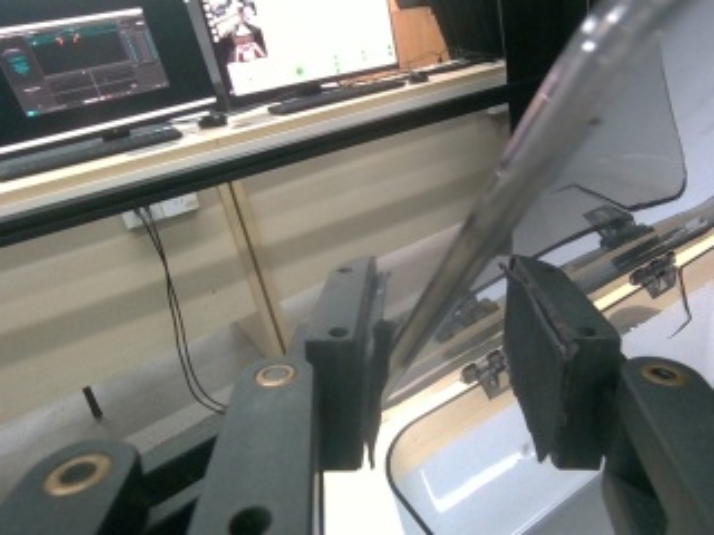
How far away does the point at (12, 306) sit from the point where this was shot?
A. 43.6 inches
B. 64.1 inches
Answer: A. 43.6 inches
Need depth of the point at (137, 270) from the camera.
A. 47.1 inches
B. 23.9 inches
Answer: A. 47.1 inches
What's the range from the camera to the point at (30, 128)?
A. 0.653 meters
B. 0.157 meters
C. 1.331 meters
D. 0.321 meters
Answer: C. 1.331 meters
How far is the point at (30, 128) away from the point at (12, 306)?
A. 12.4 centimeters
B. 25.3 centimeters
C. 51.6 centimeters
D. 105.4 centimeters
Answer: C. 51.6 centimeters
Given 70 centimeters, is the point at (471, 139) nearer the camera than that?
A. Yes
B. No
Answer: B. No
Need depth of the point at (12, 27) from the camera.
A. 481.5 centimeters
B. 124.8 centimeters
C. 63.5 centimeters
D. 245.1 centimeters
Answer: B. 124.8 centimeters
